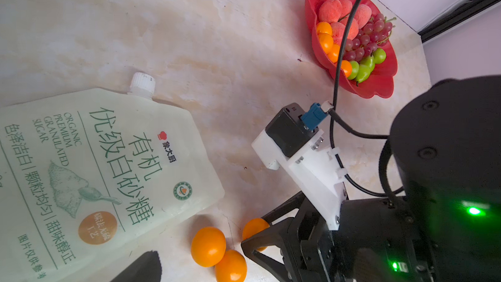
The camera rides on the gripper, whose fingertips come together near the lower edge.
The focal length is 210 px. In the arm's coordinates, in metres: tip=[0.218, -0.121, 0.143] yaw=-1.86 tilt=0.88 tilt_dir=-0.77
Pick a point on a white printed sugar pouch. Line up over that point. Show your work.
White printed sugar pouch: at (69, 178)
Going straight down, the gripper lands at: (187, 234)
Error right in the image ≈ -0.099 m
Error up in the image ≈ 0.045 m
Image right, in the arm's axes = (cos(yaw), sin(yaw)) = (cos(-1.86), sin(-1.86)) = (-0.285, -0.958)
Image up, in the arm's axes = (-sin(yaw), cos(yaw)) = (0.958, -0.285)
Move = error right * image right + error up * image up = -0.099 * (-0.285, -0.958) + 0.045 * (0.958, -0.285) = (0.071, 0.082) m
New position = tip + move = (0.218, -0.121) + (0.071, 0.082) = (0.289, -0.039) m
Length of the move = sqrt(0.071^2 + 0.082^2) = 0.108 m
Lined up before the move (within 0.02 m)? 0.108 >= 0.02, so no
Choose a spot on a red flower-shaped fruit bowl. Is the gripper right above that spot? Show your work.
Red flower-shaped fruit bowl: at (382, 88)
Going straight down, the gripper lands at: (187, 234)
Error right in the image ≈ 0.333 m
Error up in the image ≈ 0.227 m
Image right, in the arm's axes = (cos(yaw), sin(yaw)) = (cos(-1.86), sin(-1.86)) = (-0.285, -0.958)
Image up, in the arm's axes = (-sin(yaw), cos(yaw)) = (0.958, -0.285)
Move = error right * image right + error up * image up = 0.333 * (-0.285, -0.958) + 0.227 * (0.958, -0.285) = (0.123, -0.384) m
New position = tip + move = (0.218, -0.121) + (0.123, -0.384) = (0.341, -0.505) m
Length of the move = sqrt(0.123^2 + (-0.384)^2) = 0.403 m
Lined up (within 0.02 m)? 0.403 >= 0.02, so no
